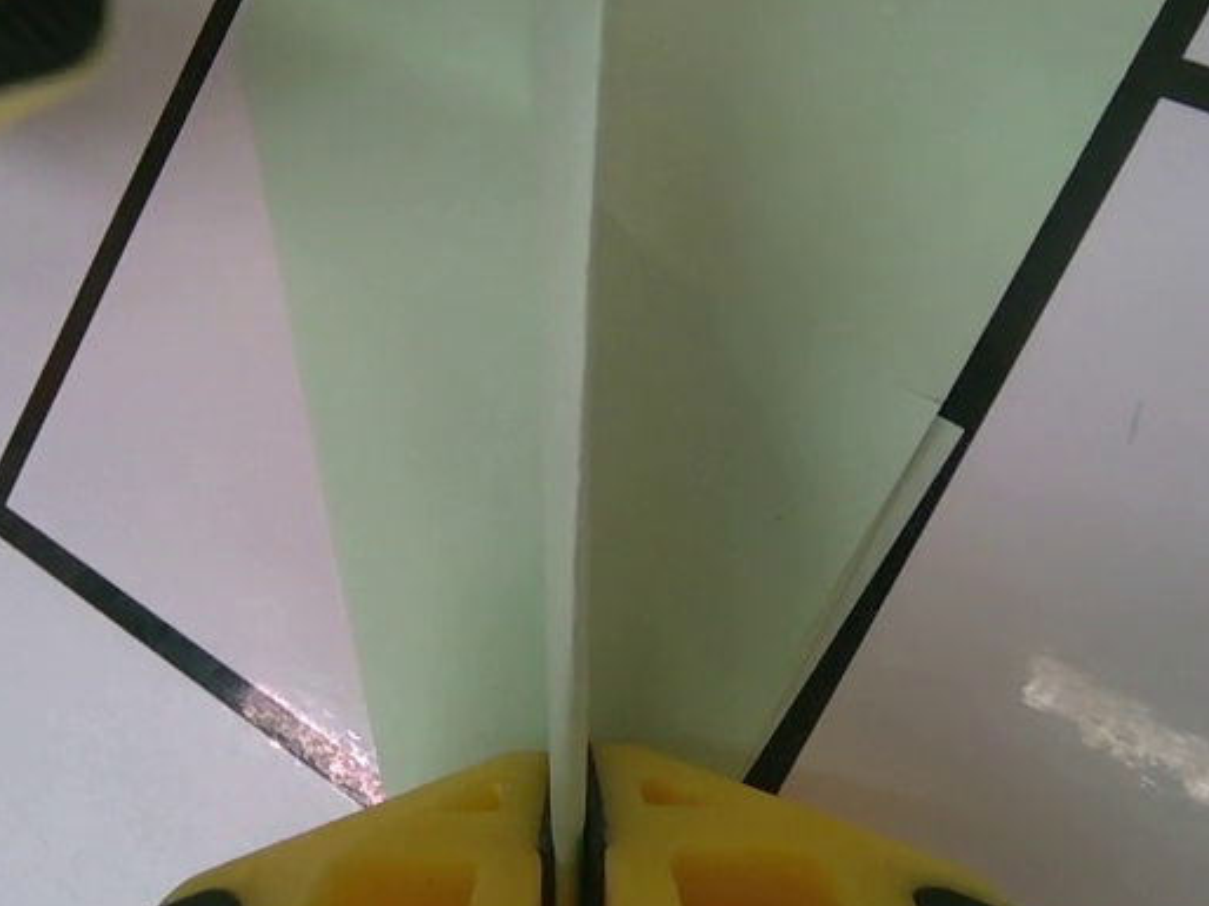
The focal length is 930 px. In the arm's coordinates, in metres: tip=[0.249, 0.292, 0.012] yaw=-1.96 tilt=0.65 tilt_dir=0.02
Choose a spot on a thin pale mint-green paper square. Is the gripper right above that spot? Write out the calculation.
Thin pale mint-green paper square: at (815, 210)
Where the gripper would land: (582, 791)
Error right in the picture ≈ 0.026 m
Error up in the picture ≈ 0.058 m
Picture right, in the arm's axes = (cos(yaw), sin(yaw)) = (cos(-1.96), sin(-1.96)) = (-0.379, -0.925)
Picture up, in the arm's axes = (-sin(yaw), cos(yaw)) = (0.925, -0.379)
Move = error right · picture right + error up · picture up = 0.026 · (-0.379, -0.925) + 0.058 · (0.925, -0.379) = (0.044, -0.046) m
Target = tip + move = (0.249, 0.292) + (0.044, -0.046) = (0.293, 0.246) m
Length of the move = √(0.044² + (-0.046)²) = 0.064 m
Lined up (within 0.02 m)? 0.064 ≥ 0.02, so no
